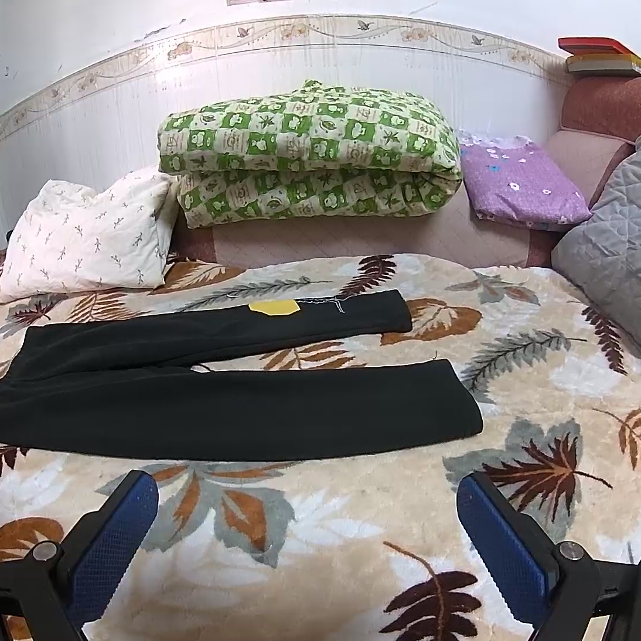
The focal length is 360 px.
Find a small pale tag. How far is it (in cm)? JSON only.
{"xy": [271, 307], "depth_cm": 47.2}
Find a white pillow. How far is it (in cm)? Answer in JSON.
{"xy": [76, 238], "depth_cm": 51.2}
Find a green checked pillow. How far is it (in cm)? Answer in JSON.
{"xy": [317, 127], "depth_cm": 43.4}
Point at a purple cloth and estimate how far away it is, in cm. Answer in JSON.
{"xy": [518, 187], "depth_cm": 53.3}
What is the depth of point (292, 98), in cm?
45.2
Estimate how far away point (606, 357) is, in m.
0.355
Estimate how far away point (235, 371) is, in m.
0.335
